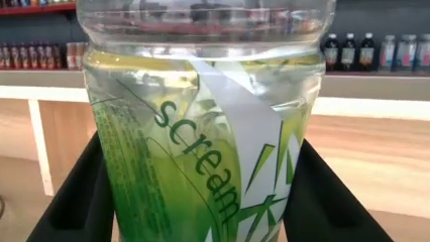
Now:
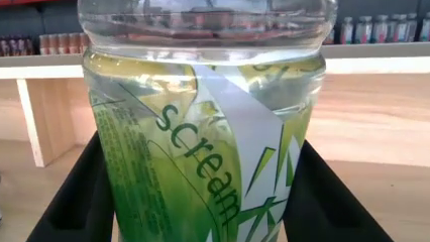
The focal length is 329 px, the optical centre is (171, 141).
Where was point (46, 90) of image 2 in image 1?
[59, 109]
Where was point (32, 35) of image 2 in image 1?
[60, 43]
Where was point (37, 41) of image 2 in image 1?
[64, 49]
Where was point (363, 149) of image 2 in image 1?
[429, 205]
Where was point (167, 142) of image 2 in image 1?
moved
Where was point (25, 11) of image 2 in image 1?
[55, 18]
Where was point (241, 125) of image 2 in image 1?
moved
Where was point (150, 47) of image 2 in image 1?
moved
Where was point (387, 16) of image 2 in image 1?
out of view
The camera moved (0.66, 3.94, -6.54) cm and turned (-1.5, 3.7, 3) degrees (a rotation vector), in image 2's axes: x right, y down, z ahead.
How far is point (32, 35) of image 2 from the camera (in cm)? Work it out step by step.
In image 1: (60, 43)
Lens distortion: small
With the camera's turn undone = (60, 43) rotated by (1.5, -3.7, -3) degrees = (29, 38)
Disparity in x = 29 − 32 = -3 px, too small to triangulate
Depth ≈ 234.2 cm
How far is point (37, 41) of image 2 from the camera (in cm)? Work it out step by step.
In image 1: (64, 49)
Lens distortion: small
With the camera's turn undone = (64, 49) rotated by (1.5, -3.7, -3) degrees = (34, 44)
Disparity in x = 34 − 37 = -3 px, too small to triangulate
Depth ≈ 233.4 cm
